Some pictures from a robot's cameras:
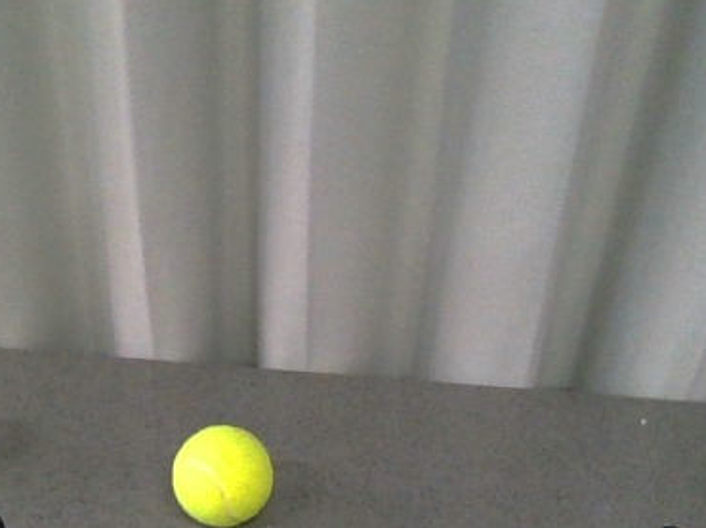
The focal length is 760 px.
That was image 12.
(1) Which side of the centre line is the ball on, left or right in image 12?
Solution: left
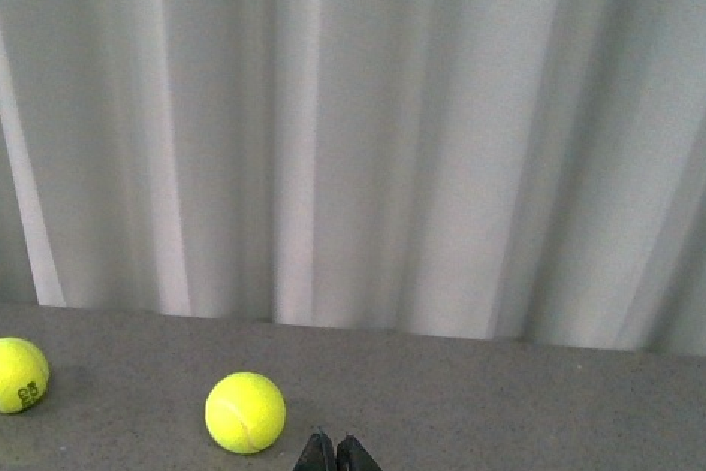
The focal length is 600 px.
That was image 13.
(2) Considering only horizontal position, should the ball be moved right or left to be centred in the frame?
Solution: right
